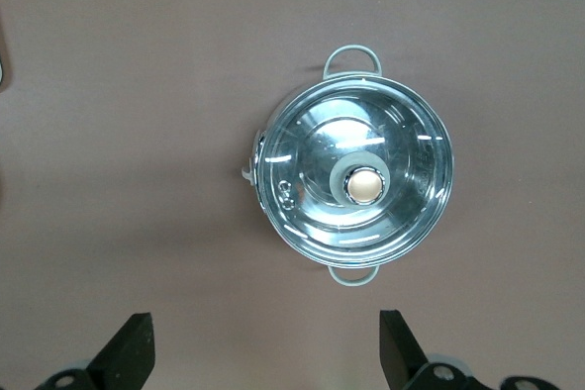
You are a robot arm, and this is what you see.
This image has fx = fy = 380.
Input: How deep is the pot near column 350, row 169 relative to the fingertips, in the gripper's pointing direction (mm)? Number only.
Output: 267
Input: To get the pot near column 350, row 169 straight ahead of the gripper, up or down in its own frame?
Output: up
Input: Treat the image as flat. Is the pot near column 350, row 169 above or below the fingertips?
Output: Above
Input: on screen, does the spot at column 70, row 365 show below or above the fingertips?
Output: Below
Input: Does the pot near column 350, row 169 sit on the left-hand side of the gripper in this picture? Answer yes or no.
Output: No
